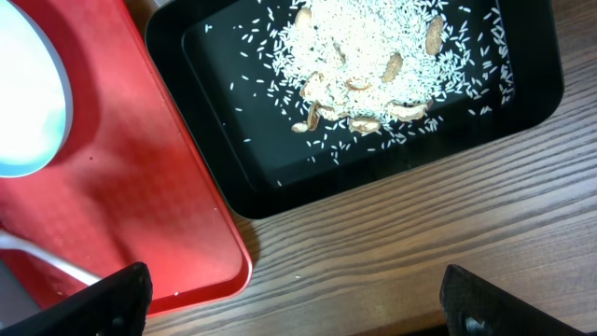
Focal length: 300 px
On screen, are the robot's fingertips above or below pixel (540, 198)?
The robot's fingertips appear below pixel (540, 198) in the image.
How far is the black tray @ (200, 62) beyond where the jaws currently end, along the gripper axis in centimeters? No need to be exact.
Looks like 21 centimeters.
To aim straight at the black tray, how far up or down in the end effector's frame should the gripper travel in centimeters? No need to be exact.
You need 4 centimeters up.
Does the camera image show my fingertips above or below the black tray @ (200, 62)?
In the camera image, the fingertips are below the black tray @ (200, 62).
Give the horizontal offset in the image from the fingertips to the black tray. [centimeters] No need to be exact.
About 9 centimeters to the left, I think.
